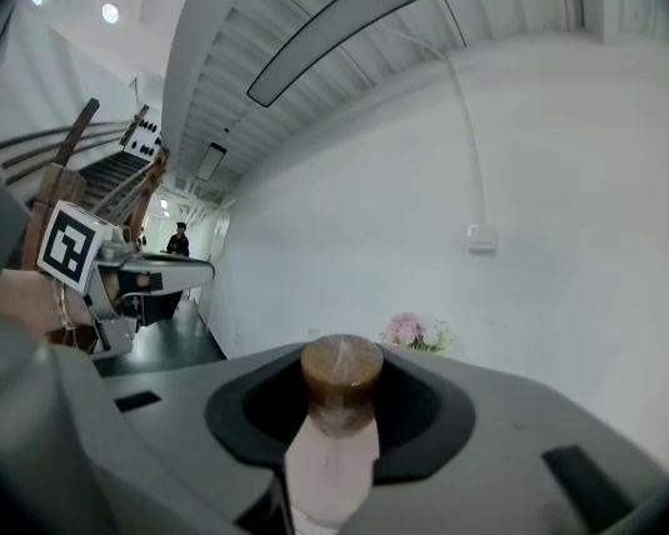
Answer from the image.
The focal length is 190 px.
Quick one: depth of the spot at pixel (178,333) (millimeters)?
2329 millimeters or so.
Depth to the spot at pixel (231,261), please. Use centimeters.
Roughly 221.3 centimeters.
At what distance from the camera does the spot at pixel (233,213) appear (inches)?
Maybe 107.4 inches.
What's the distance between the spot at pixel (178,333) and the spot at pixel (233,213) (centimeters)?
The distance is about 204.2 centimeters.
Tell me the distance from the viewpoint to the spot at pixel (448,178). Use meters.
It's roughly 0.626 meters from the lens.
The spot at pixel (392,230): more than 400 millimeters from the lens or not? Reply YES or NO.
YES
